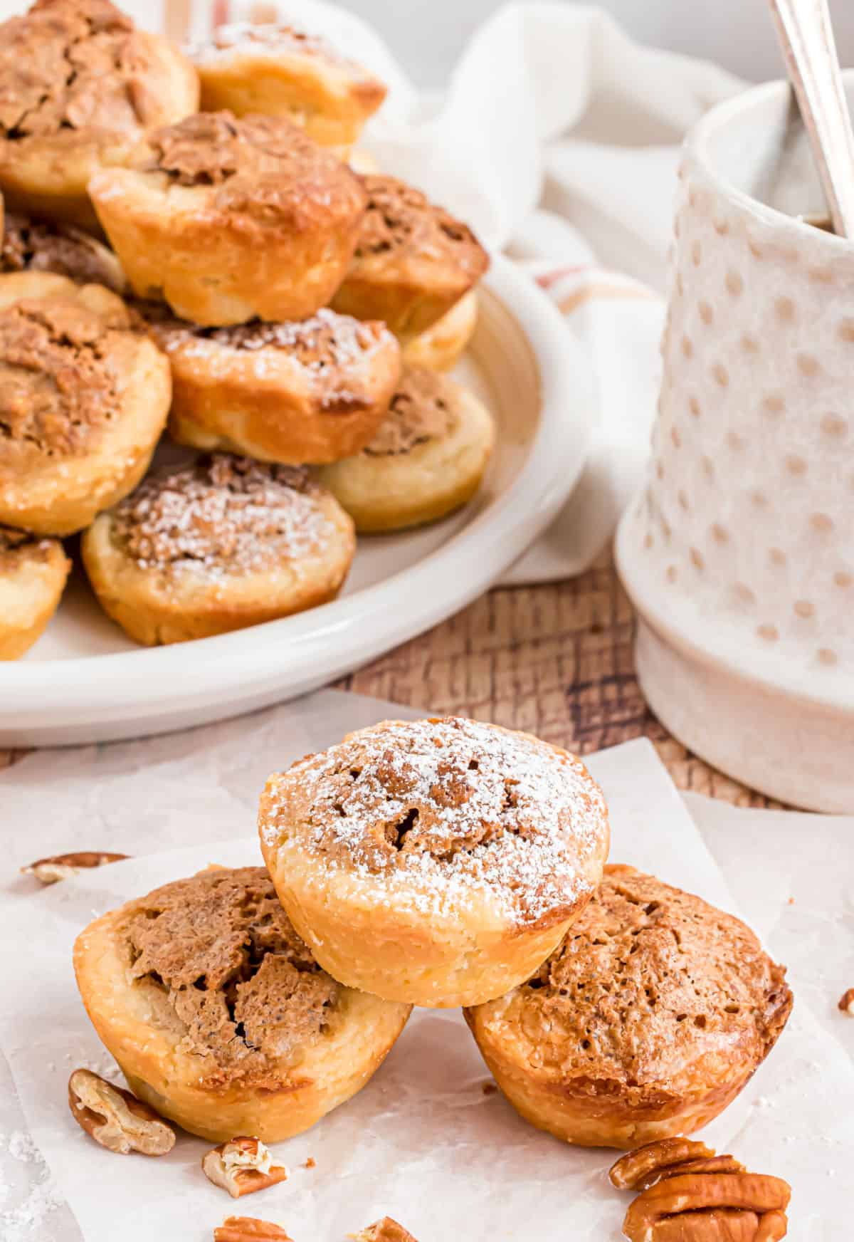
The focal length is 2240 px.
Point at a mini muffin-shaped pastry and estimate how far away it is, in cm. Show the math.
Position in the image: (435, 854)
Edges: (268, 862), (606, 849)
Size in pixels = √((606 - 268)² + (862 - 849)²) = 338 px
Actual size ≈ 4.7 cm
Depth = focal length · actual size / size in pixels = 2240 · 4.7 / 338 = 31.1 cm
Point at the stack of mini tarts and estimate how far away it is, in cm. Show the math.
Position in the image: (432, 931)
Edges: (80, 941), (785, 975)
Size in pixels = √((785 - 80)² + (975 - 941)²) = 706 px
Actual size ≈ 9.9 cm
Depth = focal length · actual size / size in pixels = 2240 · 9.9 / 706 = 31.4 cm
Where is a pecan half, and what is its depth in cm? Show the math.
Position in the image: (117, 1117)
Edges: (68, 1084), (170, 1150)
Size in pixels = √((170 - 68)² + (1150 - 1084)²) = 121 px
Actual size ≈ 1.7 cm
Depth = focal length · actual size / size in pixels = 2240 · 1.7 / 121 = 31.5 cm
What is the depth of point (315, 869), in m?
0.305
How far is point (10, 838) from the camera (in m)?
0.374
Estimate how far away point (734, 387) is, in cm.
36.1
